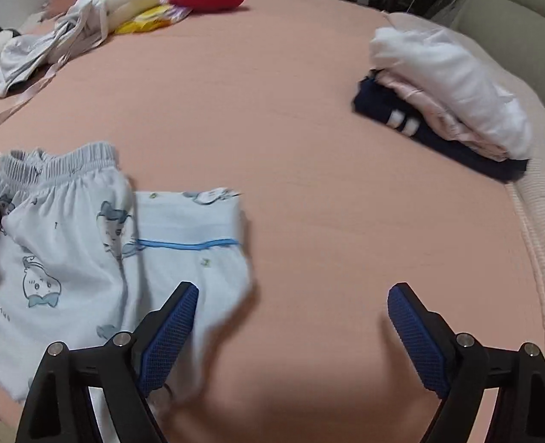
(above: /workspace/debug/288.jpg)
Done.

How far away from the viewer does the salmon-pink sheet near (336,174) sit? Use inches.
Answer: 8.0 inches
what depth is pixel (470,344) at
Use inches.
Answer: 2.4 inches
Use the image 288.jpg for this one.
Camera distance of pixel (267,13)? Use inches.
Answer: 18.4 inches
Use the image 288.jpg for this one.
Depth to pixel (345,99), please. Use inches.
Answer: 10.8 inches
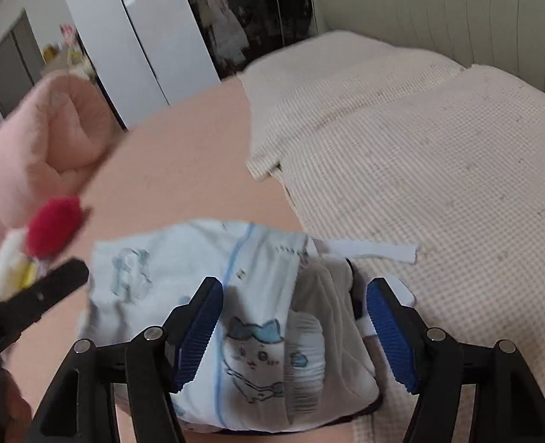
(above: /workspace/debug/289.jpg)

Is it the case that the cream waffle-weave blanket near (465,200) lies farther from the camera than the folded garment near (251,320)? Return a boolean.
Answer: True
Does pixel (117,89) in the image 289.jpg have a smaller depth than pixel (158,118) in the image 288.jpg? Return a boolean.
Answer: False
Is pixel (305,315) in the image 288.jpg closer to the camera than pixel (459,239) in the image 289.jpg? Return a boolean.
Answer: True
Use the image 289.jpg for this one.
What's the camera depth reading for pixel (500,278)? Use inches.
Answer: 5.0 inches
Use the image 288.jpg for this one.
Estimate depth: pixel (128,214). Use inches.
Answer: 5.5 inches
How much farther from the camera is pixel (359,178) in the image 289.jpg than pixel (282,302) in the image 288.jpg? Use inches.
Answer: 4.7 inches
